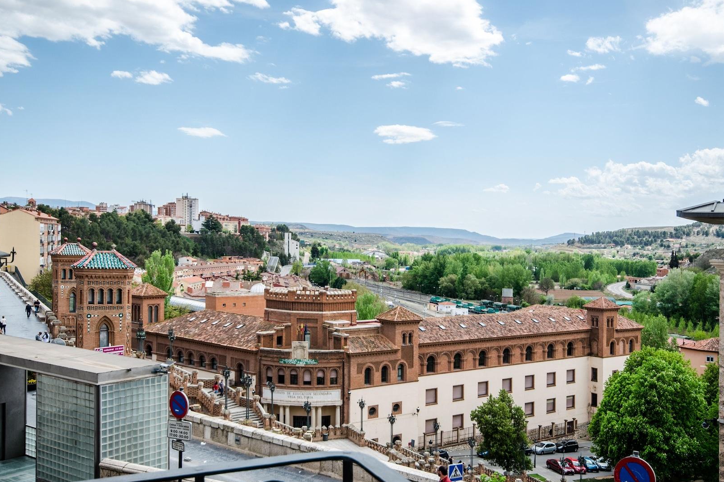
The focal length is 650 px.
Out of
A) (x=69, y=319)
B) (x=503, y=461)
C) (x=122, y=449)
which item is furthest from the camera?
(x=69, y=319)

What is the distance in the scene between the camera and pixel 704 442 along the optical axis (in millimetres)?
28960

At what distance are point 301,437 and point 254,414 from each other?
687 cm

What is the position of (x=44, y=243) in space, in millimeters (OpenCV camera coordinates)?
(-30509, 276, 63532)

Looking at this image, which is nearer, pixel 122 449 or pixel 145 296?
pixel 122 449

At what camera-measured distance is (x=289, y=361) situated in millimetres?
34421

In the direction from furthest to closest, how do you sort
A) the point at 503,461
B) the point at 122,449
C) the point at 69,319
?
the point at 69,319
the point at 503,461
the point at 122,449

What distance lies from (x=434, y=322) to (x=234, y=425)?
25113mm

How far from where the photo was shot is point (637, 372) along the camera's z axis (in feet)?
99.6

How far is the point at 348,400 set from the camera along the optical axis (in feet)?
113

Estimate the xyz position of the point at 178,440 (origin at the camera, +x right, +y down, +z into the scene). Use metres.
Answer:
(-2.77, 3.02, 9.95)

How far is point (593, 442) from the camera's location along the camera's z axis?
116 feet

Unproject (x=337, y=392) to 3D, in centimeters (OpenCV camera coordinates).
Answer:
(-125, 800, 3424)

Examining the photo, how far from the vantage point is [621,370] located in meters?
43.1

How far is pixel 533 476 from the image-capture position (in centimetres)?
3255

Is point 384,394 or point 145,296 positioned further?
point 145,296

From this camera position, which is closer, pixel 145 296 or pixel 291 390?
pixel 291 390

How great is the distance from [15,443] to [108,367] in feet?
12.6

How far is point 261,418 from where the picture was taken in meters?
28.7

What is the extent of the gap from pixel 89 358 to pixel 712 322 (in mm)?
71276

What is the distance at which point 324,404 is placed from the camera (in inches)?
1336

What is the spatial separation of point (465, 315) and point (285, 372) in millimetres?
12878

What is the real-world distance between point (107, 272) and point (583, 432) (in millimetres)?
31645
